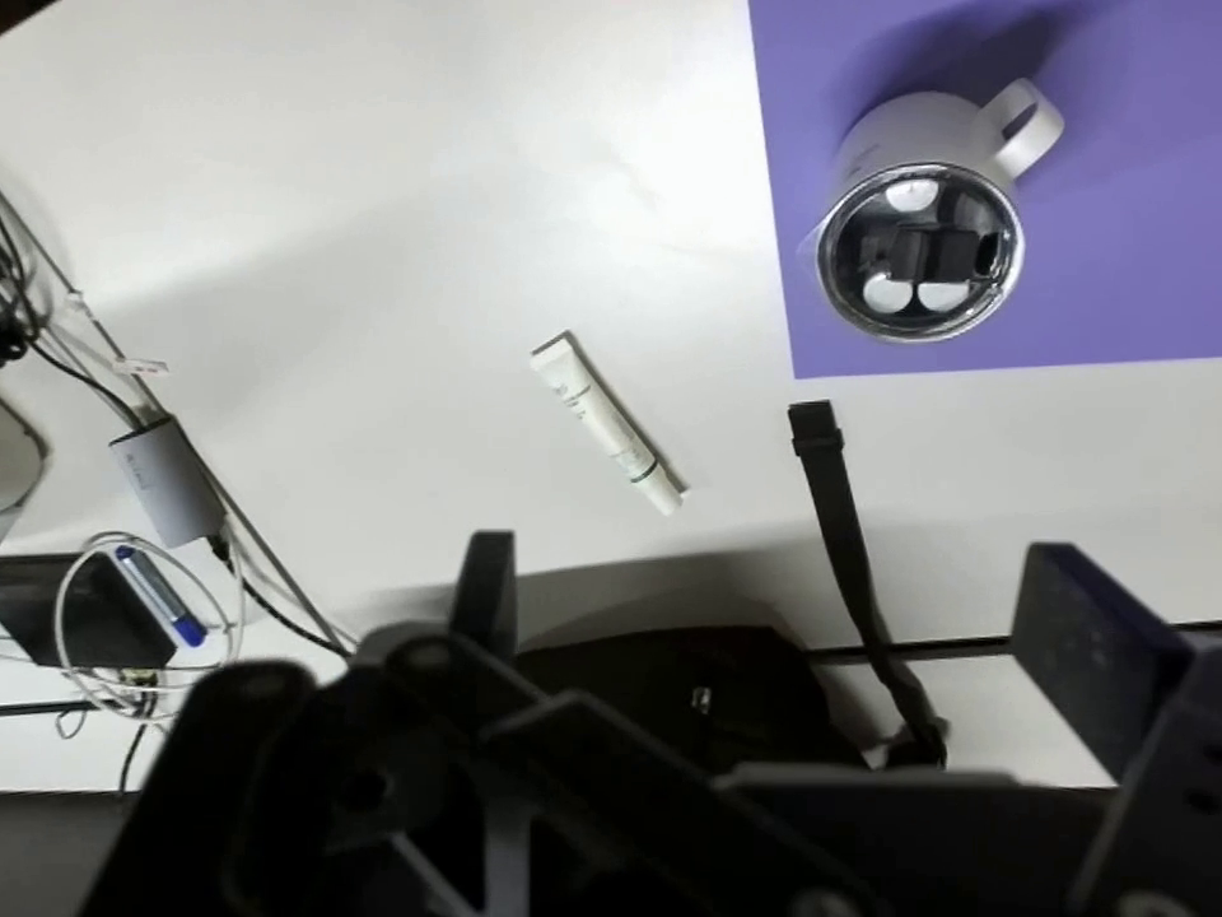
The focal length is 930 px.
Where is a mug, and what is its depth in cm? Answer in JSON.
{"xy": [922, 240], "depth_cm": 40.0}
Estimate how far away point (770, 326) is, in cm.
55.3
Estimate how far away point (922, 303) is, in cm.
42.6
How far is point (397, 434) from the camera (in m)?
0.691
